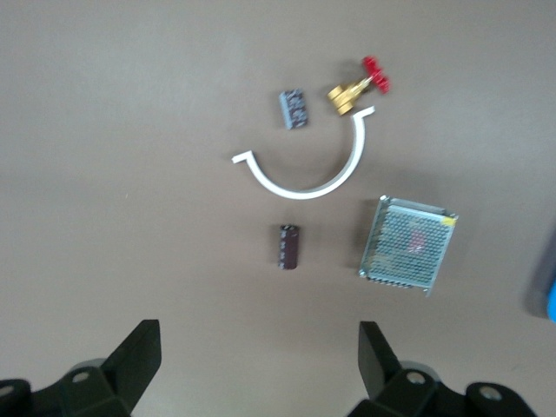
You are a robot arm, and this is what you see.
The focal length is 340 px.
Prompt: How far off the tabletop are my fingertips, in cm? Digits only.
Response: 34.1

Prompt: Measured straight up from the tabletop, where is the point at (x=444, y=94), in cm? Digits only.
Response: 0.0

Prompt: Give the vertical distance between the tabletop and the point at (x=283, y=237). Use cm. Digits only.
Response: 2.2

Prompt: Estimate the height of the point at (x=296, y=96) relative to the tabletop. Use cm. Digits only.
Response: 2.4

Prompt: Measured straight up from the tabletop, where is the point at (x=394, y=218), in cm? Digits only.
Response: 3.9

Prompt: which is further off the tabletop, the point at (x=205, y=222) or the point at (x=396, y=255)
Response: point at (x=396, y=255)

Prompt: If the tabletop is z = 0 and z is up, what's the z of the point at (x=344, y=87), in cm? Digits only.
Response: 2.0

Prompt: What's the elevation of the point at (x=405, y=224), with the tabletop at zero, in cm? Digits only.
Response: 3.9

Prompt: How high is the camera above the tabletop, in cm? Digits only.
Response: 48.4

